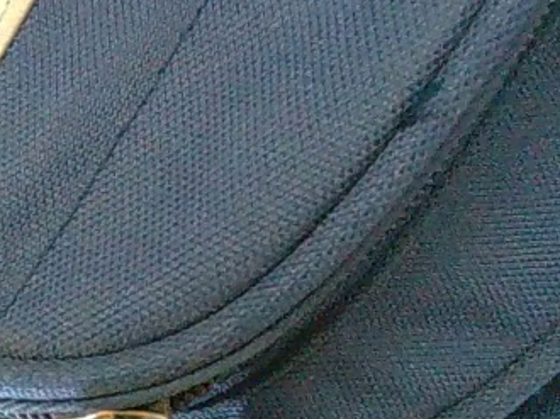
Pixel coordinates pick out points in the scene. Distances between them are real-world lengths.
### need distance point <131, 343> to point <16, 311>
My estimate is 0.7 inches.

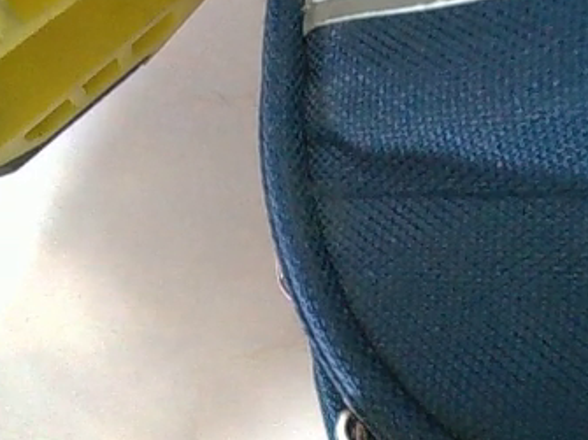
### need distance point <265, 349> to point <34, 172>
My estimate is 5.3 inches.

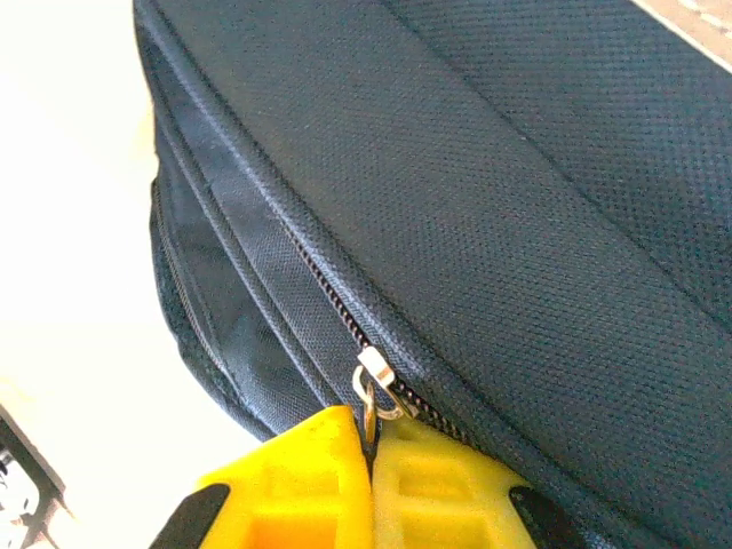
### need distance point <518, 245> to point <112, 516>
My estimate is 12.2 inches.

